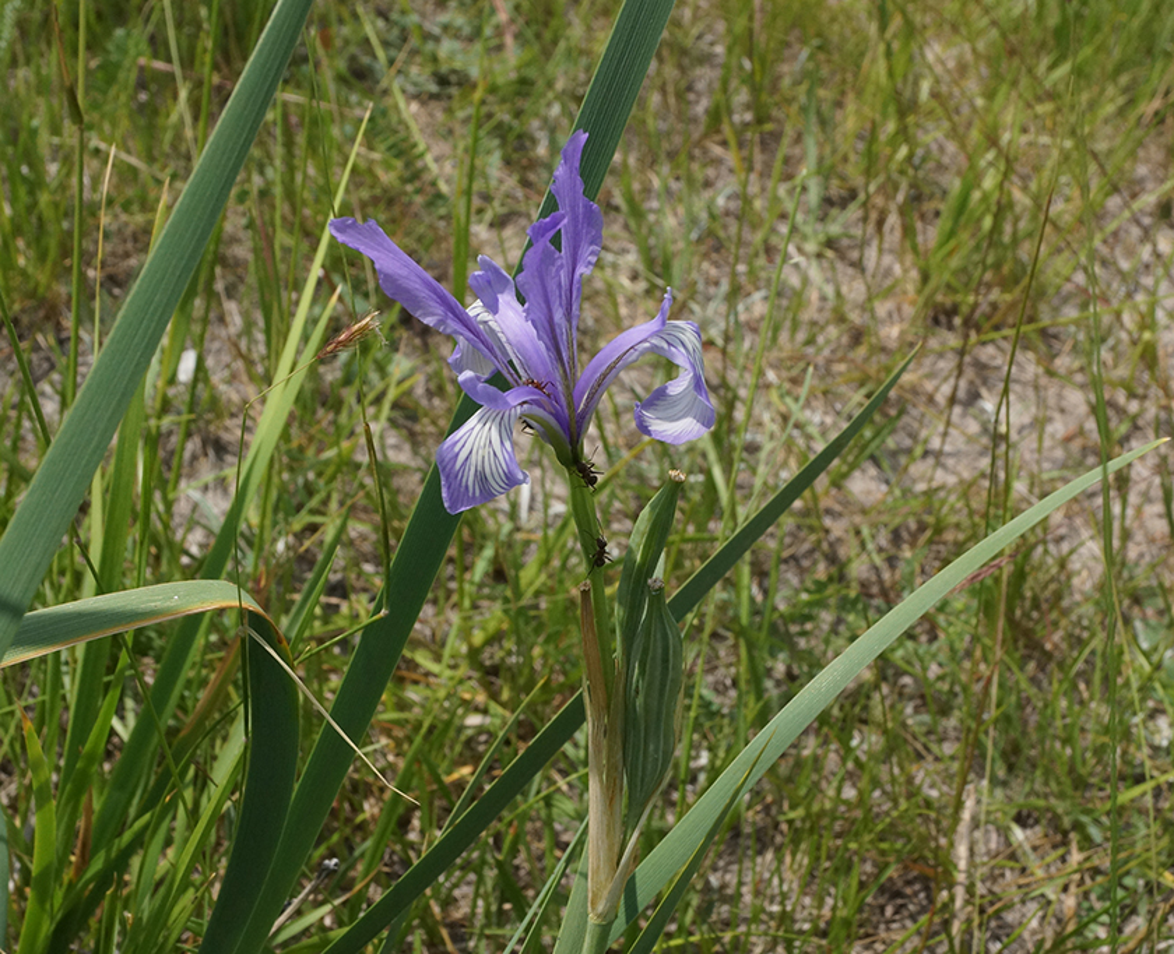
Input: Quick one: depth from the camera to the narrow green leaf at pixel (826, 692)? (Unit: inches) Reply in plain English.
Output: In camera coordinates, the narrow green leaf at pixel (826, 692) has a depth of 10.0 inches.
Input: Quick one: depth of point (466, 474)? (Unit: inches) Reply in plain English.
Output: In camera coordinates, point (466, 474) has a depth of 8.9 inches.
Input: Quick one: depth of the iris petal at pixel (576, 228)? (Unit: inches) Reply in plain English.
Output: In camera coordinates, the iris petal at pixel (576, 228) has a depth of 9.5 inches.
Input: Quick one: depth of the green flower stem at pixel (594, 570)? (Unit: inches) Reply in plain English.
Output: In camera coordinates, the green flower stem at pixel (594, 570) has a depth of 9.3 inches.
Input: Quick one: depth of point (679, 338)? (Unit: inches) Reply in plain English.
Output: In camera coordinates, point (679, 338) has a depth of 9.7 inches.
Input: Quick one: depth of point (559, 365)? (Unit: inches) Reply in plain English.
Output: In camera coordinates, point (559, 365) has a depth of 9.7 inches.
